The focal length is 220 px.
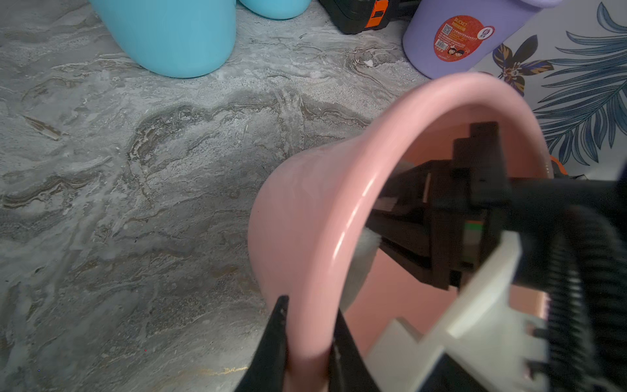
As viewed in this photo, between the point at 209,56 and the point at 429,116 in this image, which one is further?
the point at 209,56

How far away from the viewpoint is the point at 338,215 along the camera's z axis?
0.228ft

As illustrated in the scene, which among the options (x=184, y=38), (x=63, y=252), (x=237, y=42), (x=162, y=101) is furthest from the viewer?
(x=237, y=42)

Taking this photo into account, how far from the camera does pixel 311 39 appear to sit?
1.311 feet

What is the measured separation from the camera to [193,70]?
0.30 meters

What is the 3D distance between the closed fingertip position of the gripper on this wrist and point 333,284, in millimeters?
34

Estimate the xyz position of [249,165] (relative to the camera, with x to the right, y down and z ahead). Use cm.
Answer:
(-8.0, -2.5, 29.2)

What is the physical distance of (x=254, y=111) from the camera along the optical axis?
320 mm

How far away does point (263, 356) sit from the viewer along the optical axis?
0.07 metres

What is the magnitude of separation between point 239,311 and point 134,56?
32.1cm

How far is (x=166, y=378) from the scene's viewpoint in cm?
21.0

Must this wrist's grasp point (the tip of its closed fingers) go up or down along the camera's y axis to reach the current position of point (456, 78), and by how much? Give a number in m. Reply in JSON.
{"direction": "up", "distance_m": 0.090}

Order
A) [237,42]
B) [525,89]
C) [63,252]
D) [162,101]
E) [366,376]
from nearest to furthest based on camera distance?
1. [366,376]
2. [63,252]
3. [162,101]
4. [237,42]
5. [525,89]

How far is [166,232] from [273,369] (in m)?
0.23

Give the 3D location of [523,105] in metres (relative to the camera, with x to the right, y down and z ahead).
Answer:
(0.112, -0.039, 0.115)

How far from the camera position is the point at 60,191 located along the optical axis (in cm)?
23.7

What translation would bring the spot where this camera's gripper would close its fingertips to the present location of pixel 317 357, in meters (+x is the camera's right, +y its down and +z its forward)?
(0.002, 0.001, -0.024)

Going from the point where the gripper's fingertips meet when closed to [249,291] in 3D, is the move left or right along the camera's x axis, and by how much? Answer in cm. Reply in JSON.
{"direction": "left", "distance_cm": 6.7}

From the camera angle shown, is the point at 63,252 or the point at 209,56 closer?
the point at 63,252

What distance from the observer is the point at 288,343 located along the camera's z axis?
2.95 inches

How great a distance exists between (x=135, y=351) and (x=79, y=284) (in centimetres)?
8.4

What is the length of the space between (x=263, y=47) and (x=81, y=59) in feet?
0.79

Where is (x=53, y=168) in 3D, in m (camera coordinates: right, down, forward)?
(-0.283, -0.018, 0.241)

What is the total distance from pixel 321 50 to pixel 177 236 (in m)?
0.36

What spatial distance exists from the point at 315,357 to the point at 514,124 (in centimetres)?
14.7

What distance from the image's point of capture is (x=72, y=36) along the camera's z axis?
28.5 cm

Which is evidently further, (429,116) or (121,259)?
(121,259)
